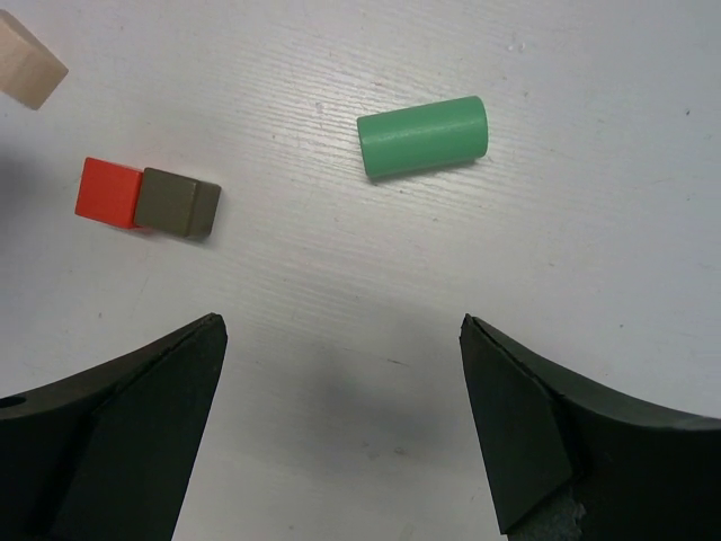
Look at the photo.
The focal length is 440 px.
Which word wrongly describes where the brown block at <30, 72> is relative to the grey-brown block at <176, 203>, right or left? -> right
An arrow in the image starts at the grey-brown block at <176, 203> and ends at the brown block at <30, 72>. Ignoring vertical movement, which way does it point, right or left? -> left
